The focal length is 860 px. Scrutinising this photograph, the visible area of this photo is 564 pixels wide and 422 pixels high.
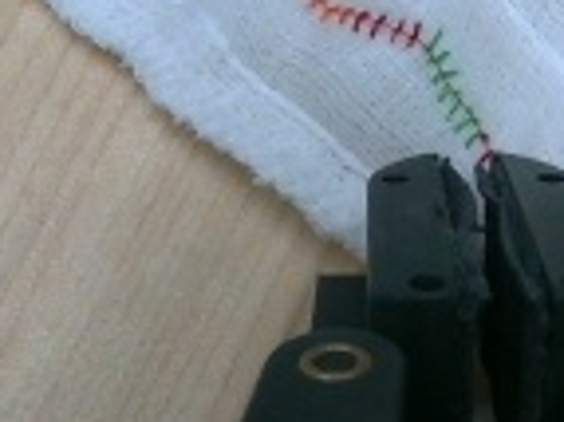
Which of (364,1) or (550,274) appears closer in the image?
(550,274)

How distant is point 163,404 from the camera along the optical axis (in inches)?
4.32

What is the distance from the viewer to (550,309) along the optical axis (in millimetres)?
77

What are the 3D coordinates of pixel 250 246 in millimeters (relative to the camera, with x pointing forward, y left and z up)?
(117, 4, -5)

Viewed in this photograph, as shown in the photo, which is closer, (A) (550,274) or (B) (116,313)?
(A) (550,274)

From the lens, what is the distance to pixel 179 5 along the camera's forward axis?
0.435ft

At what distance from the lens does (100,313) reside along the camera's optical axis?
0.378 feet

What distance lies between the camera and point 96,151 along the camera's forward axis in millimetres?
124

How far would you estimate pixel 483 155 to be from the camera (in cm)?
10.8

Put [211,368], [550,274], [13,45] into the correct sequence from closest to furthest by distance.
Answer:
1. [550,274]
2. [211,368]
3. [13,45]

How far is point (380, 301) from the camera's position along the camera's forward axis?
0.259 ft

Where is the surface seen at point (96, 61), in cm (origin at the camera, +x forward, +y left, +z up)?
(13.0, 2.6, 2.2)

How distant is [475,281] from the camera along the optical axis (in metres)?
0.097

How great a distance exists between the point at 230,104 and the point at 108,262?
2.8 cm

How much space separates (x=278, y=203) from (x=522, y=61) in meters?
0.041

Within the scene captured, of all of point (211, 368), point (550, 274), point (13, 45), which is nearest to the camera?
point (550, 274)

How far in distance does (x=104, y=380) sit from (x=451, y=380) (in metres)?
0.050

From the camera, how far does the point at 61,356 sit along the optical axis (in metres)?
0.113

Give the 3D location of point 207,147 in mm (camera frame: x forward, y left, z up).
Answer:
(123, 10, 9)

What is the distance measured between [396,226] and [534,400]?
23mm
